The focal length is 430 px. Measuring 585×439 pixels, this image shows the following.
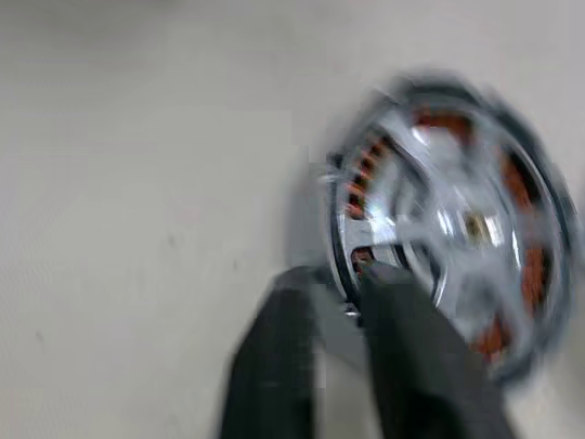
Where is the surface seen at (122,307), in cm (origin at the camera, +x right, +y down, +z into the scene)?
(-4.0, 2.1, 9.9)

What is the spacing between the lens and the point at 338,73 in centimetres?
13.6

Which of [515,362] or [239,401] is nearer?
[239,401]

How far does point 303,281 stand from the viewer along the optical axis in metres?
0.096

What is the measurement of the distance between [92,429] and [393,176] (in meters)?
0.094

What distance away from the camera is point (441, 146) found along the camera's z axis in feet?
0.396

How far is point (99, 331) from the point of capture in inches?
3.79

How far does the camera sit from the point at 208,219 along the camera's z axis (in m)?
0.111

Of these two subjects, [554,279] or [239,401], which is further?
[554,279]

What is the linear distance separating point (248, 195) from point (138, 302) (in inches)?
1.54

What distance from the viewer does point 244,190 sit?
0.379 feet

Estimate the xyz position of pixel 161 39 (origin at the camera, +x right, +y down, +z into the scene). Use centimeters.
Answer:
(-3.6, -4.9, 11.7)

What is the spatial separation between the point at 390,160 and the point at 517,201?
0.134 feet

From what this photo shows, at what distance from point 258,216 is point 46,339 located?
0.058 meters

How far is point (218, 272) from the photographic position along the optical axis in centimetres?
10.9

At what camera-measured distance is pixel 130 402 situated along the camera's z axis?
9.6 centimetres

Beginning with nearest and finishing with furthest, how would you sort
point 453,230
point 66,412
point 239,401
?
point 239,401, point 66,412, point 453,230

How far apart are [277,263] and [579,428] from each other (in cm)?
12.6

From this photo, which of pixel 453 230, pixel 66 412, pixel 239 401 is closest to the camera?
pixel 239 401

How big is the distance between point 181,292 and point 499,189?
9.2 cm

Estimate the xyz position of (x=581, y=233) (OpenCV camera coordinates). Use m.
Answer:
(0.078, 0.004, 0.116)

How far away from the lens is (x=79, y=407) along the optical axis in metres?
0.091
